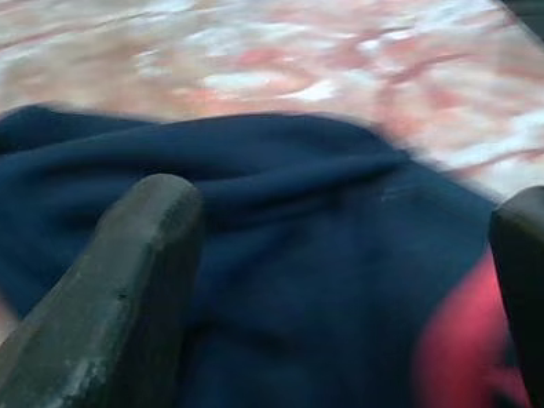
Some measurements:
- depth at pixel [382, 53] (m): 0.396
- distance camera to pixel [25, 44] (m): 0.490
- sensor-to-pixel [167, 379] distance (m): 0.082
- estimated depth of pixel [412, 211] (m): 0.179
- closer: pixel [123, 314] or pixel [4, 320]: pixel [123, 314]
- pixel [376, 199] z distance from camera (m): 0.190
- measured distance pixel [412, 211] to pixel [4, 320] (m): 0.151
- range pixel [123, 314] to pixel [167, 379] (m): 0.022
